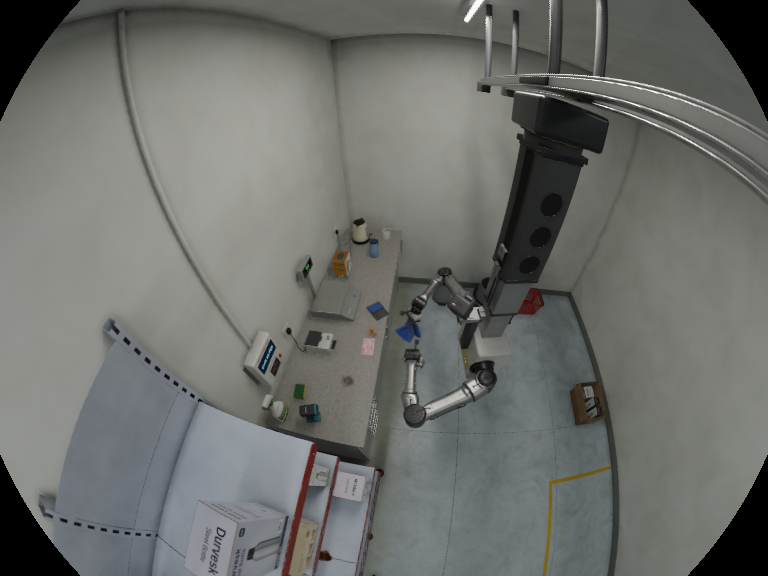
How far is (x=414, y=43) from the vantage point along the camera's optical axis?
54.51 inches

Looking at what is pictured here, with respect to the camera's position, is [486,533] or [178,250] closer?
[178,250]

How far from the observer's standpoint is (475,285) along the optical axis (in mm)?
3218

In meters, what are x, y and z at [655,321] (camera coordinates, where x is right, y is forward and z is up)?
(2.510, 1.336, -0.310)

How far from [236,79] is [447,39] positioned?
1738 millimetres

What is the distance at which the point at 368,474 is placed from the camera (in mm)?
1127

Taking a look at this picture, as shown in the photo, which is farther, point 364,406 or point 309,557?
point 364,406

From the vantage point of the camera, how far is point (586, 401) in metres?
1.930

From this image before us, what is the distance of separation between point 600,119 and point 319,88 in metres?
1.911

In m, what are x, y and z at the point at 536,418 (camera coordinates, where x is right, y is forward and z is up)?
(1.526, 1.967, -1.306)

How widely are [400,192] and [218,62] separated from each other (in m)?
2.090

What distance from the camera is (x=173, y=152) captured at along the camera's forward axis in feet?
1.815

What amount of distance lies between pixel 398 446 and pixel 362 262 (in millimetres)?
1707

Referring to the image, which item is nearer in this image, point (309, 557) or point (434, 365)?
point (309, 557)

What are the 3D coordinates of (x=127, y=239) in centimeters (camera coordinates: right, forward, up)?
(-75.2, 45.4, 14.2)

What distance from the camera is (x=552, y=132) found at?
43.8cm

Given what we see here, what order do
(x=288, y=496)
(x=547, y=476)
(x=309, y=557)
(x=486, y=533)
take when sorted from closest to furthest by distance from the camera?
(x=288, y=496) → (x=309, y=557) → (x=486, y=533) → (x=547, y=476)

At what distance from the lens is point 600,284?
2299 millimetres

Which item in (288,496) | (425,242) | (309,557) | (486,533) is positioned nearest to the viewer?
(288,496)

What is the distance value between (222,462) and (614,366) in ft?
10.917

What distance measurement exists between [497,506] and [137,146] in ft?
9.985

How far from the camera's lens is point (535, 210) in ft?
2.064

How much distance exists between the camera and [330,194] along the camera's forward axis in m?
2.127
